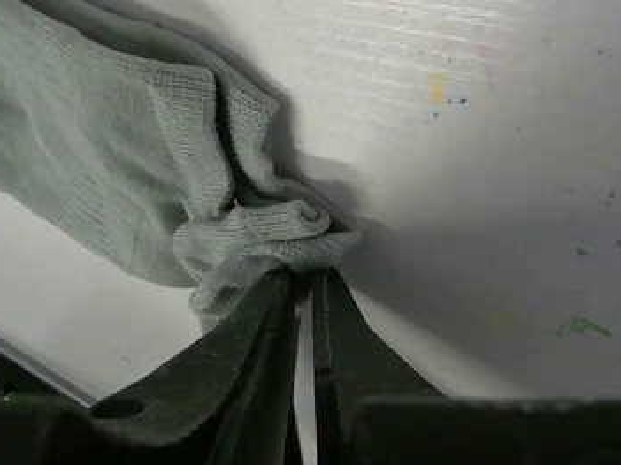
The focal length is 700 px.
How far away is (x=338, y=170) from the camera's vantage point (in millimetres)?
131

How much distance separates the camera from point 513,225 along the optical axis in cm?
11.4

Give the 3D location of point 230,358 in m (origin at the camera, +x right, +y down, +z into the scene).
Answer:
(-0.011, 0.017, 0.097)

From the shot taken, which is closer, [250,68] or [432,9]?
[432,9]

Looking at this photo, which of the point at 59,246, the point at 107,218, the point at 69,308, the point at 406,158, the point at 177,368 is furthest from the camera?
the point at 69,308

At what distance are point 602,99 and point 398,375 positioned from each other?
4.5 cm

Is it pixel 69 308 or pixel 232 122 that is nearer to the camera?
pixel 232 122

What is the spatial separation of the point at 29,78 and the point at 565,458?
0.486 ft

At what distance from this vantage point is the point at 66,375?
1.347 ft

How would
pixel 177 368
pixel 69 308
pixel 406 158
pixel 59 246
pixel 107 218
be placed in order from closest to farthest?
1. pixel 177 368
2. pixel 406 158
3. pixel 107 218
4. pixel 59 246
5. pixel 69 308

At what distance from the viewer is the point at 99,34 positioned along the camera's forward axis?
0.137 meters

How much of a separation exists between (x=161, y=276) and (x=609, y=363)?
111 mm

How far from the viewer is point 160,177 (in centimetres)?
15.4

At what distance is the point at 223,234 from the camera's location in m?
0.146

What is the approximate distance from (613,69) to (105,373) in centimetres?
31.1

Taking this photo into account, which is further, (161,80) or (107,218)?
(107,218)

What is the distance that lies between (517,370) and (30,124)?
0.427ft

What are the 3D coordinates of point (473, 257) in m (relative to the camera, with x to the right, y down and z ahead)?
(0.030, 0.004, 0.126)

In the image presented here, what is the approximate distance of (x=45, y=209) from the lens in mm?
197

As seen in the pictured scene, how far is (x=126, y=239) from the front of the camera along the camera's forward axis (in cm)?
18.0

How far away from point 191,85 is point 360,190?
0.037 metres

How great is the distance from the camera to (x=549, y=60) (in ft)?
0.295

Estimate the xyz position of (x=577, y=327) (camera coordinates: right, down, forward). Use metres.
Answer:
(0.047, 0.017, 0.122)
